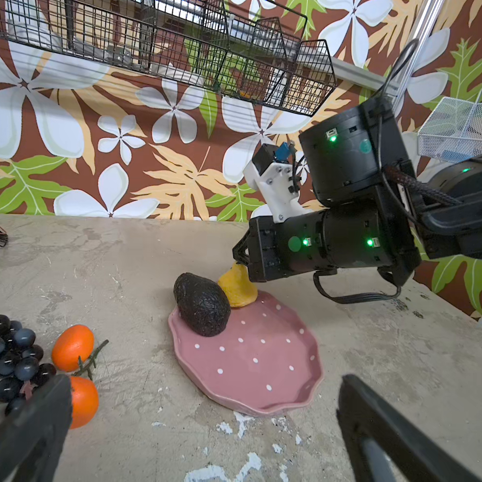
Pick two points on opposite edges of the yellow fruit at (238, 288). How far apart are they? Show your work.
Physical span: about 5.1 cm
Endpoints: (229, 270), (246, 304)
Span in the image = sqrt((246 - 229)^2 + (304 - 270)^2) = 38 px
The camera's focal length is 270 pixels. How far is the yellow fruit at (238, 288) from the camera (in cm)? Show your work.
Distance from the camera = focal length * physical span / span in the image = 270 * 5.1 / 38 = 36.2 cm
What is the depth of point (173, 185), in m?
0.66
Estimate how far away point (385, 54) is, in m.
0.70
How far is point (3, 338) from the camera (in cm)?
25.0
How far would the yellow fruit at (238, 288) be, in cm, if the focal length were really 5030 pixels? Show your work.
Distance from the camera = focal length * physical span / span in the image = 5030 * 5.1 / 38 = 675.1 cm
